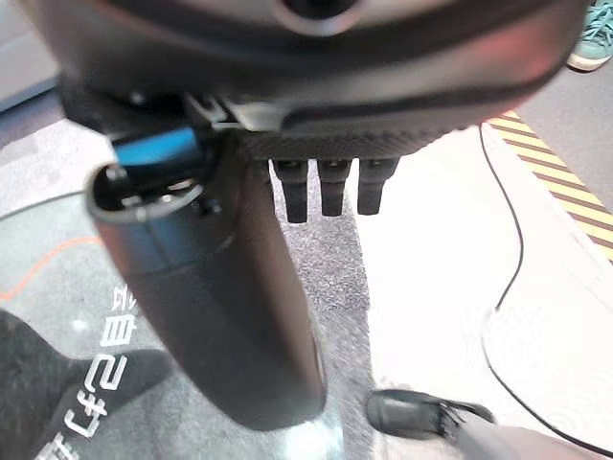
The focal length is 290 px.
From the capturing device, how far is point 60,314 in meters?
0.231

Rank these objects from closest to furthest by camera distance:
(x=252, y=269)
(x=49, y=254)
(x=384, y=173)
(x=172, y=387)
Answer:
1. (x=252, y=269)
2. (x=384, y=173)
3. (x=172, y=387)
4. (x=49, y=254)

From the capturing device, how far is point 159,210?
0.049m

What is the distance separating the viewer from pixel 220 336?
60 millimetres

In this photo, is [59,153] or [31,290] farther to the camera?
[59,153]

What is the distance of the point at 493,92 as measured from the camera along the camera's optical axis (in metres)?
0.053

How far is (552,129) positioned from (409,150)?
961 millimetres

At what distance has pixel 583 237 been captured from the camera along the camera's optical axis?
0.557 metres

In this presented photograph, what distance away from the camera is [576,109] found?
77.1cm

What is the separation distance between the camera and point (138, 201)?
5.6 centimetres

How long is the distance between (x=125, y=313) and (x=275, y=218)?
0.204 meters

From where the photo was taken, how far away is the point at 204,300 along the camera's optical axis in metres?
0.055

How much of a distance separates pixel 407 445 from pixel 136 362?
1.542 feet

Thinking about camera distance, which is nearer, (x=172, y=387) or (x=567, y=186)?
(x=172, y=387)

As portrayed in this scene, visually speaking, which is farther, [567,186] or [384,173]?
[567,186]

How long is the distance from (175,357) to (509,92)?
0.279 feet

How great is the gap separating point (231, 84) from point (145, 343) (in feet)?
0.685

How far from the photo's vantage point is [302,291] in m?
0.091

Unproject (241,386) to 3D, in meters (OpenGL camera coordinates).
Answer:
(-0.015, -0.036, -0.069)

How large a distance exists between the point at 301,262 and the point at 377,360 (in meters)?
0.229

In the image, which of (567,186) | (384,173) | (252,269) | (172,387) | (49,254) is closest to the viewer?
(252,269)

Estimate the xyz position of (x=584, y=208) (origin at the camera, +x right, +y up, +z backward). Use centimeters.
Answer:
(64.1, 6.6, -64.4)

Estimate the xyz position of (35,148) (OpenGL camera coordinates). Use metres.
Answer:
(-0.872, 0.292, -0.942)
